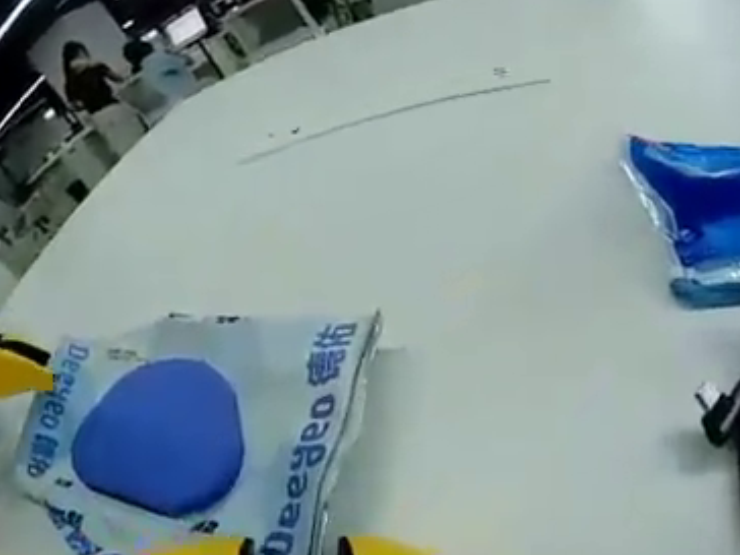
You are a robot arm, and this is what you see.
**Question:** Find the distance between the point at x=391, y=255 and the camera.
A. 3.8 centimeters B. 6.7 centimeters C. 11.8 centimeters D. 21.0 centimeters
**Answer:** D

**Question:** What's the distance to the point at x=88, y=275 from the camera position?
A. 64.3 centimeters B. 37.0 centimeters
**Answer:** B

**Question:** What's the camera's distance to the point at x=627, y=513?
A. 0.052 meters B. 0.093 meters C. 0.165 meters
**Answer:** B

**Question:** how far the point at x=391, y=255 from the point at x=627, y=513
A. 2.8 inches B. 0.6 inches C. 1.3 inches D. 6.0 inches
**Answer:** D

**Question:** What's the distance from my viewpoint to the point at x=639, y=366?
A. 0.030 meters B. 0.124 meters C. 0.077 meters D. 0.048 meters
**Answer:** B

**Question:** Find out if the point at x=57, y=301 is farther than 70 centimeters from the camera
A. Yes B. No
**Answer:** B

